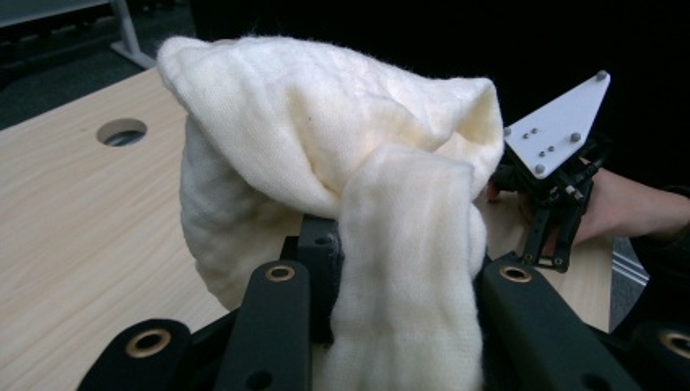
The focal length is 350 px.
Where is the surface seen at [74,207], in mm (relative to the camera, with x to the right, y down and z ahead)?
(-244, 11, 316)

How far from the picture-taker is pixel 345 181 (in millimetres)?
87

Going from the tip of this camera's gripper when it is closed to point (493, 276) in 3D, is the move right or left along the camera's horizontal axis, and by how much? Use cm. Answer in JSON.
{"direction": "right", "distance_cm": 2.2}

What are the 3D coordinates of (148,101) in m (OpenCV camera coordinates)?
(-0.240, -0.115, 0.430)

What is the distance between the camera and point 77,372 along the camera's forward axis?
0.23m

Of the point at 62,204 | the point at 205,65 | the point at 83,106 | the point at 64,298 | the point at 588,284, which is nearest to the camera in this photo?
the point at 205,65

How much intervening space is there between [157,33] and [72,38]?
380 mm

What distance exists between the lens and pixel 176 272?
0.29 meters

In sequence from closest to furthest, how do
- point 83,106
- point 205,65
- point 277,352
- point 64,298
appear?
point 277,352 < point 205,65 < point 64,298 < point 83,106

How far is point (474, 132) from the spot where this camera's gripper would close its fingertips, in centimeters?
4.5

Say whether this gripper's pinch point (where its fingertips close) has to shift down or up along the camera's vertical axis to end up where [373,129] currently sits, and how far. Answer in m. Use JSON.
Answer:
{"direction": "up", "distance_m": 0.024}

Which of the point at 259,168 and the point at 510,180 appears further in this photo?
the point at 510,180

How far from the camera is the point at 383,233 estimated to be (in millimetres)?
74

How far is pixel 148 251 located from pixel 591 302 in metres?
0.40

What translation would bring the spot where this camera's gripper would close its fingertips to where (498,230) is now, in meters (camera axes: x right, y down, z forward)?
(0.152, 0.029, 0.258)

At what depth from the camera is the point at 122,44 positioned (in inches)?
66.37

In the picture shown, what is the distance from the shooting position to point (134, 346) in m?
0.06

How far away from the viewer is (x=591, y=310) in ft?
1.06

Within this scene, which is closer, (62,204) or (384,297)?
(384,297)

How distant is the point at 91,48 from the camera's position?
5.591ft

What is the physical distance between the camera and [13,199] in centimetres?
31.2

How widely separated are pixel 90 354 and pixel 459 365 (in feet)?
0.91

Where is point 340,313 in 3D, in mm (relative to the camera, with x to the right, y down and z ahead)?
(-1, 26, 78)

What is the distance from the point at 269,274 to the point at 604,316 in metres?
0.37

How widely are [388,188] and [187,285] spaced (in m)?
0.26

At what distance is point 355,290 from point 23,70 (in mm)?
2071
